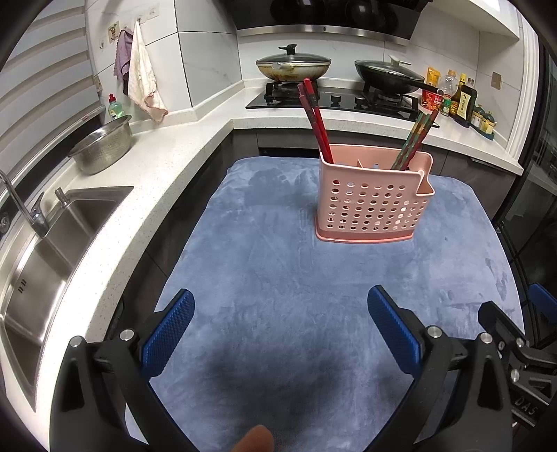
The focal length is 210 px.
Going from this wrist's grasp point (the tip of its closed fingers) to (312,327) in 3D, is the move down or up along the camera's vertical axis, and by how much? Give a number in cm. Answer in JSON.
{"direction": "down", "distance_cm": 10.0}

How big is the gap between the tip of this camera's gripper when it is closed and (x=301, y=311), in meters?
0.169

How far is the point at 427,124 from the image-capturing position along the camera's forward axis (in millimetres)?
225

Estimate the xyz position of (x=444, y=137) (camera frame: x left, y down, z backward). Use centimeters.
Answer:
(-58.7, -31.5, -54.3)

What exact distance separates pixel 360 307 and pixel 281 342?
11.9cm

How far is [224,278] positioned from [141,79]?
27.51 inches

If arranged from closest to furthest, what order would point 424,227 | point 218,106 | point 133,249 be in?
point 133,249 → point 424,227 → point 218,106

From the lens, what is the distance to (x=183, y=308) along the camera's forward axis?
95 mm

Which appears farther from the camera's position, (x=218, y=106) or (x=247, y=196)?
(x=218, y=106)

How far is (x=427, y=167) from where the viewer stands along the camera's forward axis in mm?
279

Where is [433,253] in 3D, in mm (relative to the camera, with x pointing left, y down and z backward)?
(-279, 50, -311)

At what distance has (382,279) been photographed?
295 millimetres

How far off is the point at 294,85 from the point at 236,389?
1.001m

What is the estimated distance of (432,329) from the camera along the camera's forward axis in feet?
0.199

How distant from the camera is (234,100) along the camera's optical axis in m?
0.826

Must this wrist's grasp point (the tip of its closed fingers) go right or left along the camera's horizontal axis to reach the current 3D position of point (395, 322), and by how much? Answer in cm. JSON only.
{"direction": "right", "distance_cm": 5.0}

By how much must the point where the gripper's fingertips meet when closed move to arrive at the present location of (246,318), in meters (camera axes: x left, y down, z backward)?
(0.045, 0.093, -0.141)

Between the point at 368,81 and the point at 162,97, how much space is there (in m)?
0.825

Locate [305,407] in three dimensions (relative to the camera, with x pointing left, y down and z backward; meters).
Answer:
(-0.032, 0.218, -0.186)

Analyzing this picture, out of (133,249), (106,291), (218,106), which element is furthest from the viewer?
(218,106)

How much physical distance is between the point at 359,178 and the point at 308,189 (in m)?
0.195

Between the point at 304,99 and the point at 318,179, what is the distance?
0.247 meters

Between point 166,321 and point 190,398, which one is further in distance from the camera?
point 190,398

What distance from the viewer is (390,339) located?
7.7cm

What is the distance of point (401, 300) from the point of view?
10.51 inches

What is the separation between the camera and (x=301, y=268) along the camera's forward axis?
32.0cm
